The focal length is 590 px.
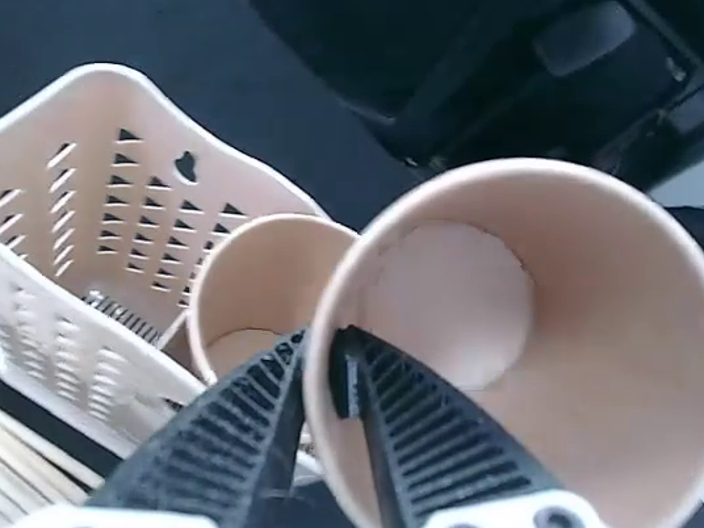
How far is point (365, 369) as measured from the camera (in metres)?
0.113

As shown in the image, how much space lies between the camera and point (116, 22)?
0.373 metres

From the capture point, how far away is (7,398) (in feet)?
0.924

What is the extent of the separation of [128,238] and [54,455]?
0.104 m

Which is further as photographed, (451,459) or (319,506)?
(319,506)

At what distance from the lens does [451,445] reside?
0.310 feet

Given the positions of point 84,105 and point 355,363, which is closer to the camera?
point 355,363

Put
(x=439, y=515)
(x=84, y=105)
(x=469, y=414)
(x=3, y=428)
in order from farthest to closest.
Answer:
(x=3, y=428) → (x=84, y=105) → (x=469, y=414) → (x=439, y=515)

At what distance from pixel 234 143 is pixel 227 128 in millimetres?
12

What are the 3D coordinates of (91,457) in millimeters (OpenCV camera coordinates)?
(-121, 90, 287)

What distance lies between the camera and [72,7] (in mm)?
365

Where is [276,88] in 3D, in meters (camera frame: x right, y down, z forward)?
(-0.051, -0.120, 0.404)

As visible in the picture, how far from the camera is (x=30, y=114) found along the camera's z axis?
0.202 metres

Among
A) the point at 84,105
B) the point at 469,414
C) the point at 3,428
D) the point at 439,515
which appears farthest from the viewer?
the point at 3,428

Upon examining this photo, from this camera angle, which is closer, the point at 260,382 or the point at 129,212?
the point at 260,382

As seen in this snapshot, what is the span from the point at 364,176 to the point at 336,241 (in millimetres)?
177

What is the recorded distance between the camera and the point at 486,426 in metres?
0.098

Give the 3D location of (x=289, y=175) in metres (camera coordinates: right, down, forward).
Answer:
(-0.040, -0.057, 0.382)

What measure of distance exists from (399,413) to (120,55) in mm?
339

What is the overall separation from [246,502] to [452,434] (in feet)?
0.110

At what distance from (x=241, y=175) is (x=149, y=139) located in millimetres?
41

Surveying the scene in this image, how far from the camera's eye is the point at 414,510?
8.4cm

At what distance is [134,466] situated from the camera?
0.297 feet
